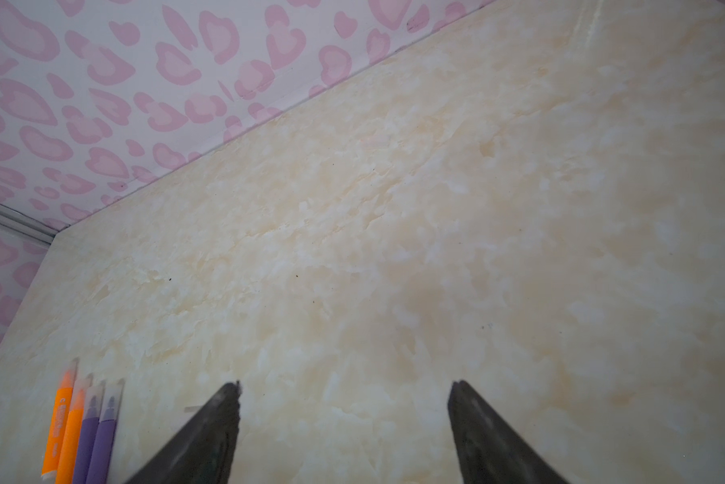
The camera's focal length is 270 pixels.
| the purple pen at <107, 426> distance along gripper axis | 123 mm. |
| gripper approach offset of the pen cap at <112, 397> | 151 mm. |
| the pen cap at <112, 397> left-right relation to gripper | Left. |
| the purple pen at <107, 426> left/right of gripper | Left. |
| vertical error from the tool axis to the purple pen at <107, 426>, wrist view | Down 222 mm. |
